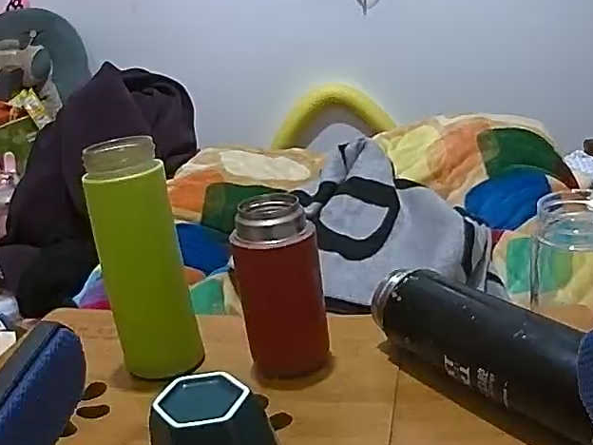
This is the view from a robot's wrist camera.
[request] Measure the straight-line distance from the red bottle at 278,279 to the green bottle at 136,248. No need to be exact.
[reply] Best guess: 0.10m.
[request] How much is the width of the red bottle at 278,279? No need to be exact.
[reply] I'd say 0.06m.
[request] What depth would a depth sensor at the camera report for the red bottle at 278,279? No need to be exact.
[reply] It's 0.39m away.
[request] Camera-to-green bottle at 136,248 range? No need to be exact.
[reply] 0.40m, roughly.
